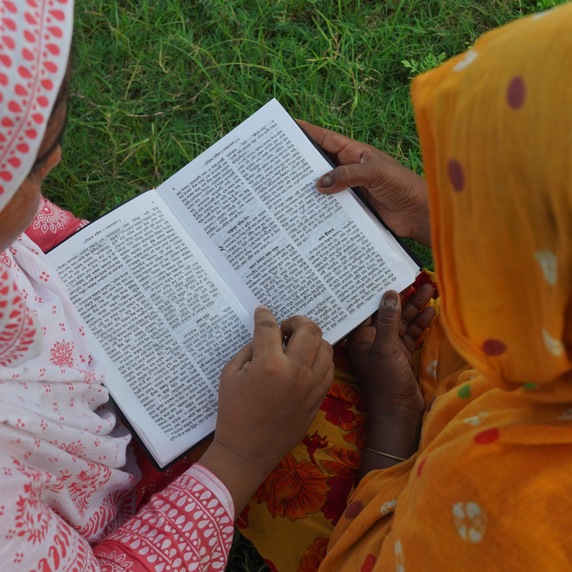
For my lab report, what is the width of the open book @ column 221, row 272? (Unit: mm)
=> 240 mm
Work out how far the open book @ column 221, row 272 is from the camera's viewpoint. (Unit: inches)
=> 26.6 in
